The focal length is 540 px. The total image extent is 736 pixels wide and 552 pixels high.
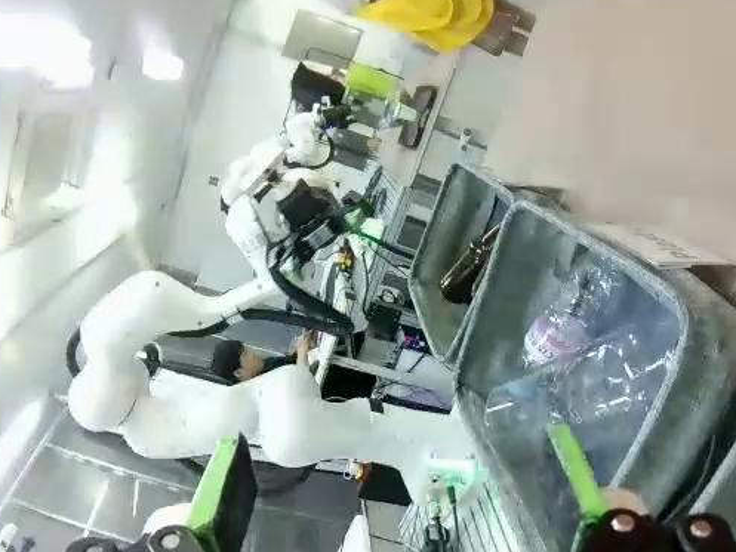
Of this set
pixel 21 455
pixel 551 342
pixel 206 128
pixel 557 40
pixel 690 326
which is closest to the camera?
pixel 690 326

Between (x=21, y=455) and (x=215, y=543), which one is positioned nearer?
(x=215, y=543)

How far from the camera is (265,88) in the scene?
5.214 meters

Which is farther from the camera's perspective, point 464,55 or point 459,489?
point 464,55

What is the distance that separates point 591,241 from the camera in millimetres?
357

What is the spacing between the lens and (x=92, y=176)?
125.05 inches

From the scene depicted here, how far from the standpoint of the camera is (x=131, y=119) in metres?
3.531

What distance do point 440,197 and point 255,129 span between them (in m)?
4.813

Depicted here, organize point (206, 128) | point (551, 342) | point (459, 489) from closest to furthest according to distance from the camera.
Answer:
point (551, 342) < point (459, 489) < point (206, 128)

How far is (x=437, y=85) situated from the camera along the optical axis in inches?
85.98

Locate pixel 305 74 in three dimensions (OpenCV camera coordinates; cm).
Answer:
(-63.0, -203.2, 514.3)

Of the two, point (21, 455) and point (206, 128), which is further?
point (206, 128)

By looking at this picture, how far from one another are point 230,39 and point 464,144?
3.884 m

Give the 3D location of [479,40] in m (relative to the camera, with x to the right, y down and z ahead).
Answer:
(0.502, -1.086, 2.275)

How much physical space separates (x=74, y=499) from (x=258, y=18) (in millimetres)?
4671

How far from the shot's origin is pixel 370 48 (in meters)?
5.312

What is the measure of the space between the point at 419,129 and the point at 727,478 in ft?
6.903

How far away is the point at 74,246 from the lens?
3.171 metres

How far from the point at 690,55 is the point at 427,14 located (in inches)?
77.51

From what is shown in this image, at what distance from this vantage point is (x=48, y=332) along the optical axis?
299.3cm

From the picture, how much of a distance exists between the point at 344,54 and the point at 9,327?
4.190 meters

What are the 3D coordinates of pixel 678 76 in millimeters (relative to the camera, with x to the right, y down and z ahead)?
(307, -203, 447)

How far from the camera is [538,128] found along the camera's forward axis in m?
0.750
